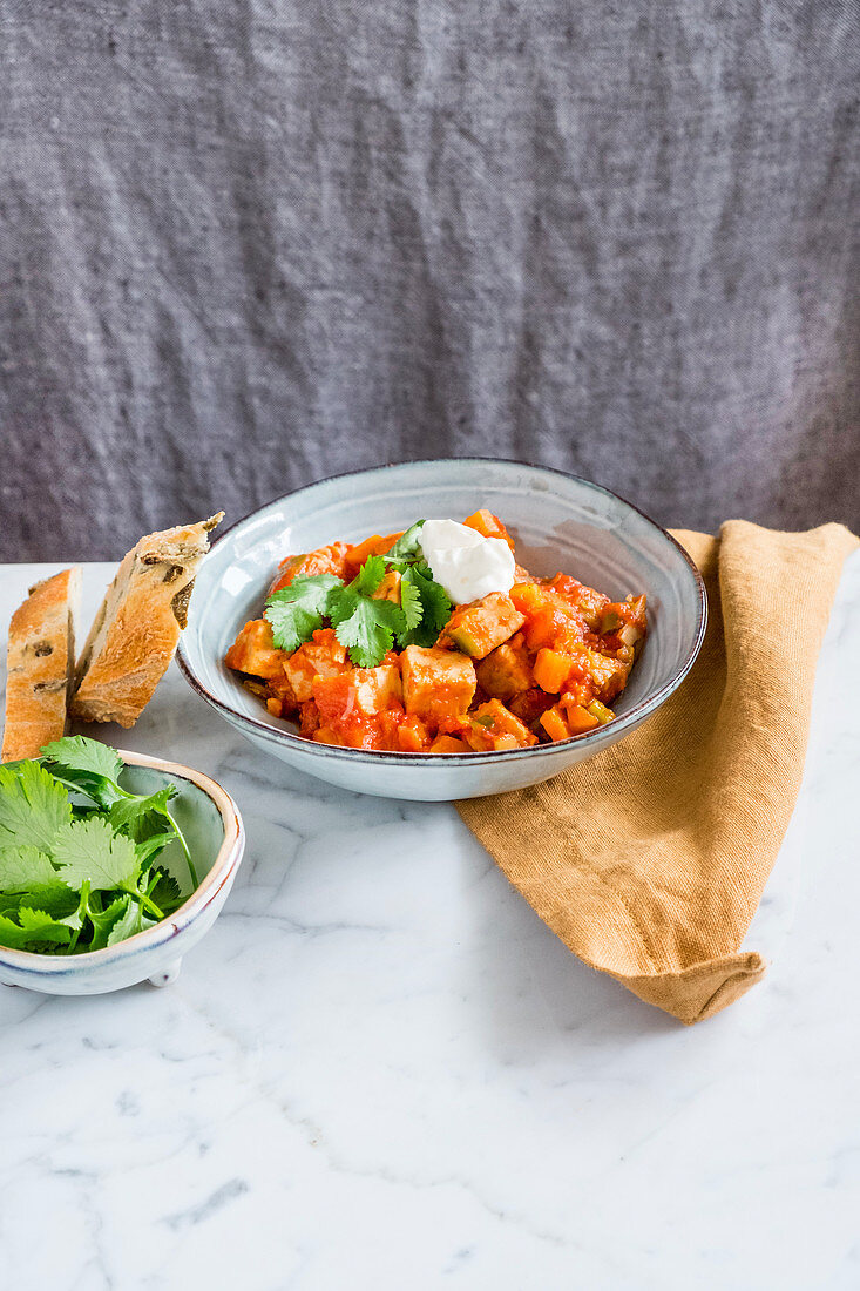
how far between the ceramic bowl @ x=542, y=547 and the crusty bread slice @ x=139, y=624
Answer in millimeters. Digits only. 194
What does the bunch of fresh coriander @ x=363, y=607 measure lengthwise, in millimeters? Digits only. 73
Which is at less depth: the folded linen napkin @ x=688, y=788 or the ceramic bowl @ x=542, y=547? folded linen napkin
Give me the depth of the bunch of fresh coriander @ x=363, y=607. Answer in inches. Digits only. 23.6
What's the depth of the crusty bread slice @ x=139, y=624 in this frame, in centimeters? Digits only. 58.5
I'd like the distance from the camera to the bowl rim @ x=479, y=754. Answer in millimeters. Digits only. 523
